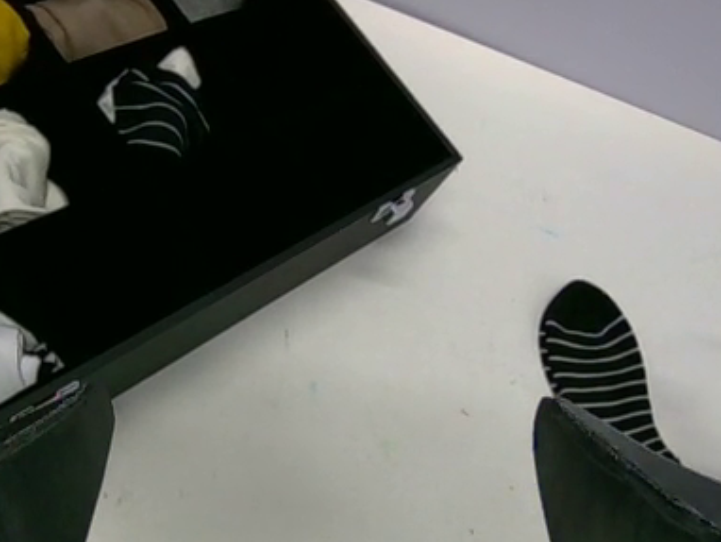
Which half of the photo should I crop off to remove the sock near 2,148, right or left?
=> Left.
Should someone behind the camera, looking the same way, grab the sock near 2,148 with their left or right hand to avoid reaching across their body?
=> Left.
